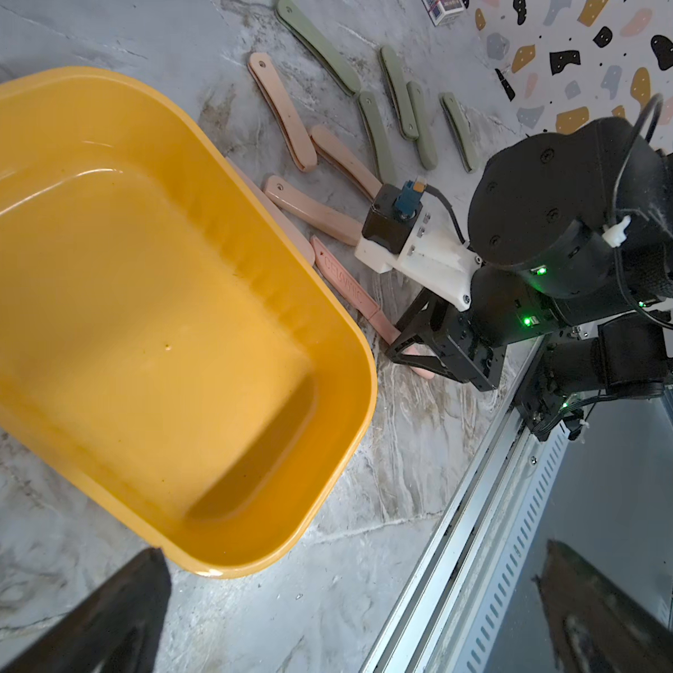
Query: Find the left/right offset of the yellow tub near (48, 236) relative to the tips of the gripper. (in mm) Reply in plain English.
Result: The lateral move that lines the hand up with the yellow tub near (48, 236) is 175 mm to the left.
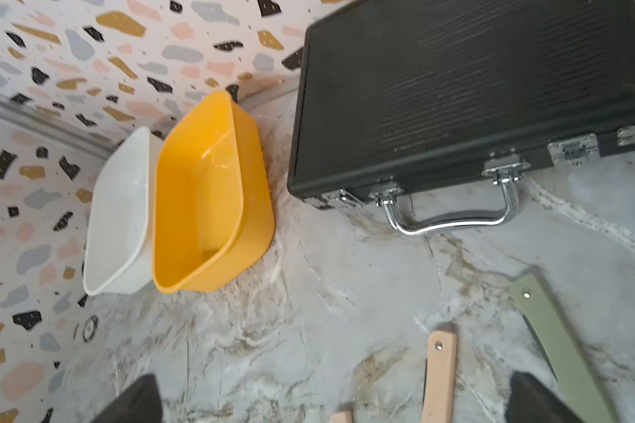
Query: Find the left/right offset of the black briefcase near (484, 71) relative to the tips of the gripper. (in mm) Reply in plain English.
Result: The lateral move that lines the hand up with the black briefcase near (484, 71) is 109 mm to the right.
